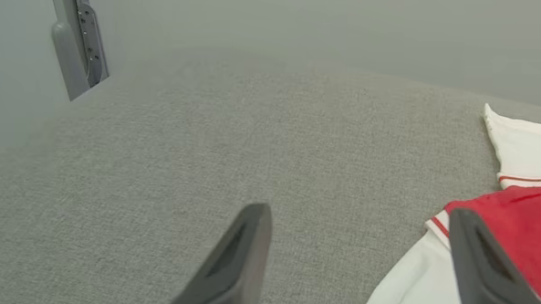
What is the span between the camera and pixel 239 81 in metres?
0.462

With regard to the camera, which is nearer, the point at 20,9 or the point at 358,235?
the point at 358,235

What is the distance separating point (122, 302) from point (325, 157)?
0.574ft

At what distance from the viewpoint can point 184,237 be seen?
281mm

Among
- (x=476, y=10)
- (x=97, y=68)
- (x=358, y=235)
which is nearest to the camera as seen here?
(x=358, y=235)

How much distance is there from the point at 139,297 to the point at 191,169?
11.0cm

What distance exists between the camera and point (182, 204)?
1.004ft

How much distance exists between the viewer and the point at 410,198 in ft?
1.004

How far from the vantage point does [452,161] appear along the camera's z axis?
0.345m

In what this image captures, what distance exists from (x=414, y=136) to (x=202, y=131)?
178 millimetres

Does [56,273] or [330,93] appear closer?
[56,273]

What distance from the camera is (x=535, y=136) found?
0.372m

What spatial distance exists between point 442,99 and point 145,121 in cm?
28.5

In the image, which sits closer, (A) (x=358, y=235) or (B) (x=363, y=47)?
(A) (x=358, y=235)

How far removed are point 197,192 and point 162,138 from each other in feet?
0.253

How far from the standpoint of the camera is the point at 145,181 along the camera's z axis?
32.6 centimetres

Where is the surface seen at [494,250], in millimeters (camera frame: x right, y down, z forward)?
(44, 19, 82)

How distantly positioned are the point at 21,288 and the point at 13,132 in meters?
0.621

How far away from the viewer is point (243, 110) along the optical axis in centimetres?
40.9

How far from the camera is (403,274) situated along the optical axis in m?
0.245

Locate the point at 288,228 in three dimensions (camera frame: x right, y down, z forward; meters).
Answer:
(0.012, 0.049, 0.284)

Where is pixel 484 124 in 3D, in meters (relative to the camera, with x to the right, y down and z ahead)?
(0.202, -0.027, 0.400)

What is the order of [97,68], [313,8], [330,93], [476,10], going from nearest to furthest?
1. [330,93]
2. [476,10]
3. [313,8]
4. [97,68]
